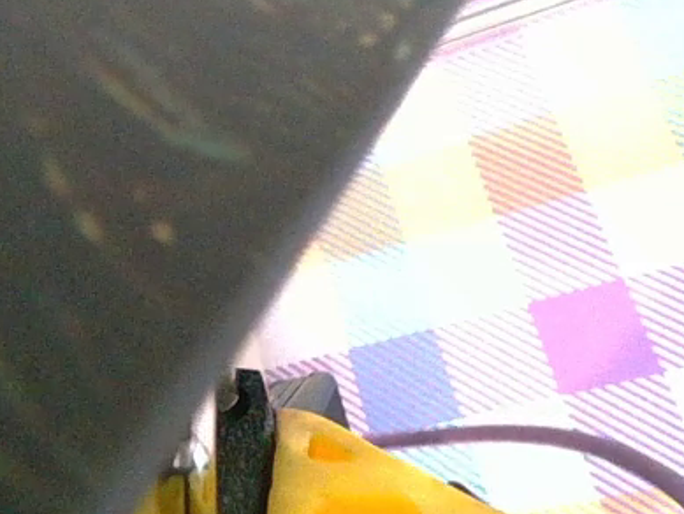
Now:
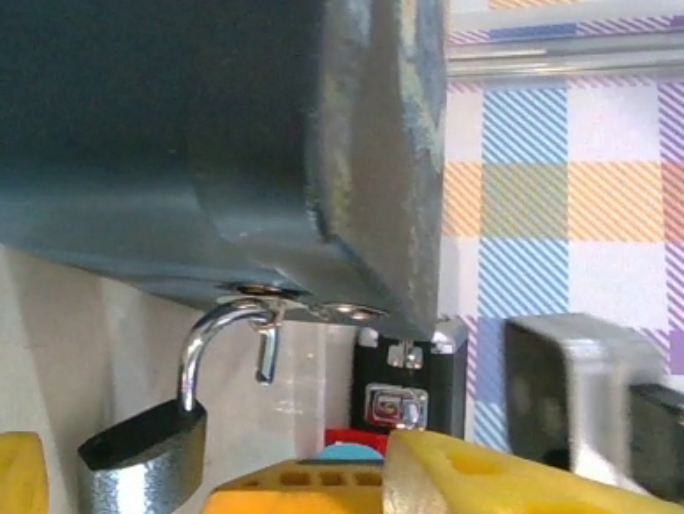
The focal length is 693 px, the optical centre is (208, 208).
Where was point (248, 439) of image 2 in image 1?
out of view
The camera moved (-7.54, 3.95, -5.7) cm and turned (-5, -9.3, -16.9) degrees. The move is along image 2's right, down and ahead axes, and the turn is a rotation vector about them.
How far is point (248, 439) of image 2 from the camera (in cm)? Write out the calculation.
Same point in image 1: out of view, so can't triangulate
Depth by eye ≈ 28.3 cm
